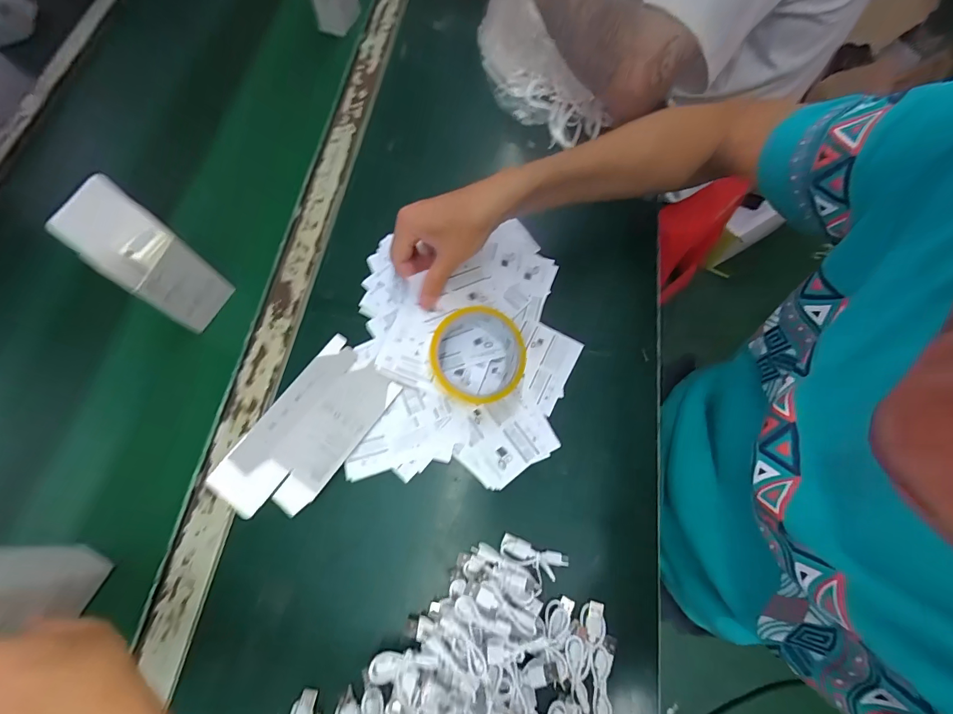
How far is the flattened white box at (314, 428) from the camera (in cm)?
41.0
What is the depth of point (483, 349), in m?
0.388
